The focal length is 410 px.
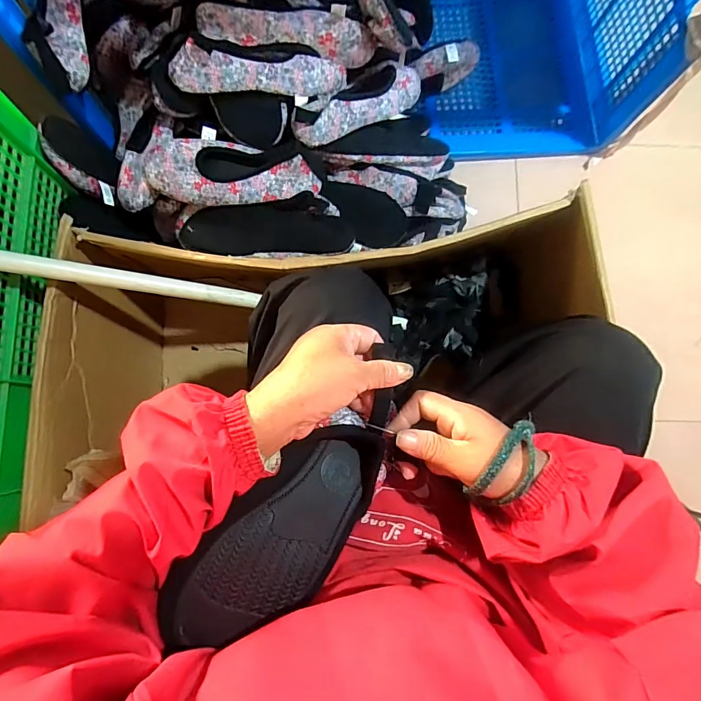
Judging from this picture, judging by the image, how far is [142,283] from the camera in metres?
0.555

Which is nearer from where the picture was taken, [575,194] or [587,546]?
[587,546]

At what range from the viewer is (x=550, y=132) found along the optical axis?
0.946 meters

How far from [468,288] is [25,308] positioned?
27.46 inches

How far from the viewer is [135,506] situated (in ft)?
0.869

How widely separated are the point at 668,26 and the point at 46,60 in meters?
1.004

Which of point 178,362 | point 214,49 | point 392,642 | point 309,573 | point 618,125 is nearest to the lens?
point 392,642

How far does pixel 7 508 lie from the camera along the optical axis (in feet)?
1.647

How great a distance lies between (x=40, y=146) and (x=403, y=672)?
0.747m

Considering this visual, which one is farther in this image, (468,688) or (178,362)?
(178,362)

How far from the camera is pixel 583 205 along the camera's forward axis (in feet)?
1.952

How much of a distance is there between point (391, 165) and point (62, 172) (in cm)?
50.9

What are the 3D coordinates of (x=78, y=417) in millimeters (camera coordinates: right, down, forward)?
(-394, 97, 578)

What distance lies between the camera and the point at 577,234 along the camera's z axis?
23.73 inches

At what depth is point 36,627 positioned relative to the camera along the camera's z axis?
0.228m

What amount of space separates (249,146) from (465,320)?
47.2cm

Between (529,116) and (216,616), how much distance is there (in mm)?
1075

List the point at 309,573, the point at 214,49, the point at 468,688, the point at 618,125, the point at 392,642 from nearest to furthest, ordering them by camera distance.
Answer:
1. the point at 468,688
2. the point at 392,642
3. the point at 309,573
4. the point at 214,49
5. the point at 618,125

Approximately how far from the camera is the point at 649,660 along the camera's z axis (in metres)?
0.218

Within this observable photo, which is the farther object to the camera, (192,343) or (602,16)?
(602,16)

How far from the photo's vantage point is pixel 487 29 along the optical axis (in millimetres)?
994

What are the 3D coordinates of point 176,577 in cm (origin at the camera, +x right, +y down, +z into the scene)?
(-12.7, 16.6, 29.1)

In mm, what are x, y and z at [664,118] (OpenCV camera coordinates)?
(727, -536, 1019)
